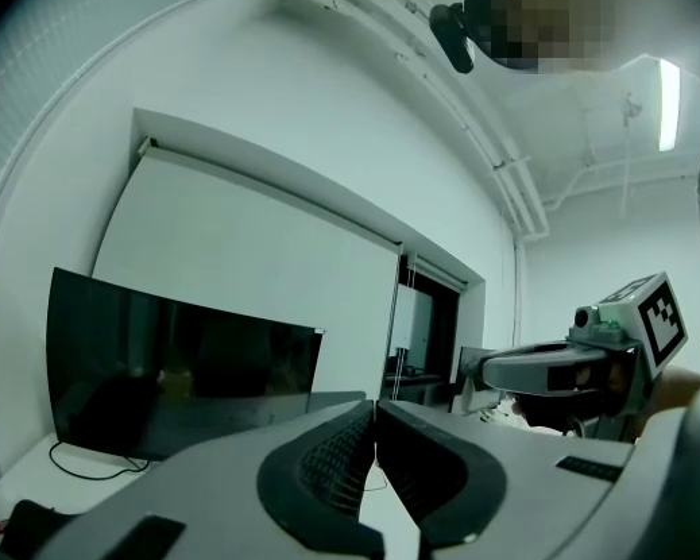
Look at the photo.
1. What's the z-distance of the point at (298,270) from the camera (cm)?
Approximately 84.5 centimetres.
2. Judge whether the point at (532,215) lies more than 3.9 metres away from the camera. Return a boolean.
False
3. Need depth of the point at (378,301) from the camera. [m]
Maybe 1.053 metres.
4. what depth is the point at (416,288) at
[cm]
It's about 153.0 centimetres away.
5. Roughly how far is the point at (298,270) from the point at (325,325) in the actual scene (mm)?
Best guess: 264 millimetres.
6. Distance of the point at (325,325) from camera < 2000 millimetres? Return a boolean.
True
